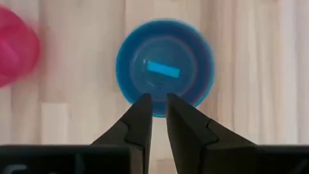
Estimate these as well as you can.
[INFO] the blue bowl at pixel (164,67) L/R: right
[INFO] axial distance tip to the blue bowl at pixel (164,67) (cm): 18
